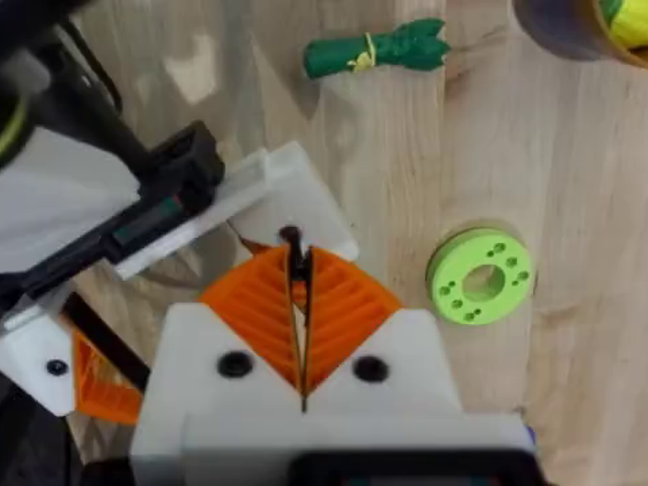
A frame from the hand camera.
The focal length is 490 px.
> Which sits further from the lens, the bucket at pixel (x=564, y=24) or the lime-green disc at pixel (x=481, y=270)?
The lime-green disc.
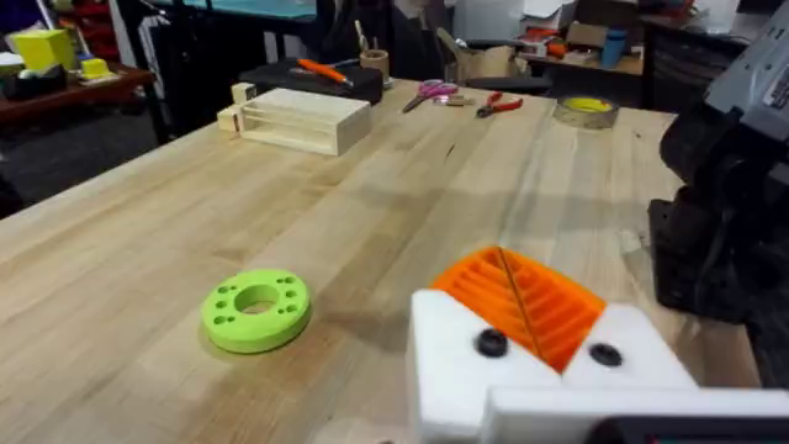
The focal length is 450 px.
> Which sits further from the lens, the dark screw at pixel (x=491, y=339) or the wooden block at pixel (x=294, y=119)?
The wooden block.
